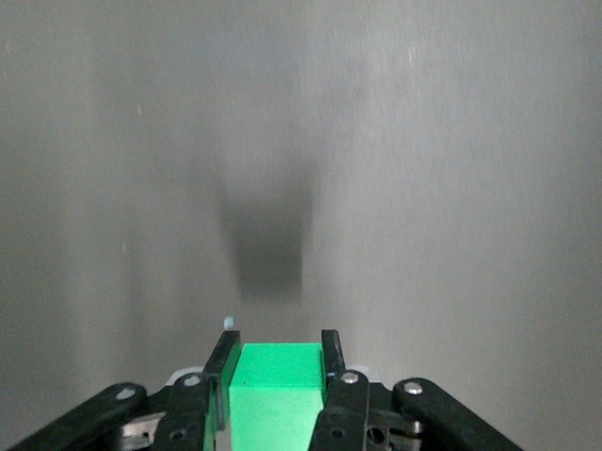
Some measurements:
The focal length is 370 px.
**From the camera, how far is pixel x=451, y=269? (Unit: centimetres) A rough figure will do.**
21 cm

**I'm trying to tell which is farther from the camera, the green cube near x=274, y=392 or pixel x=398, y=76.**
Pixel x=398, y=76

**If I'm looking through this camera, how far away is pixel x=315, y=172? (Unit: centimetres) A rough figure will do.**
20 cm

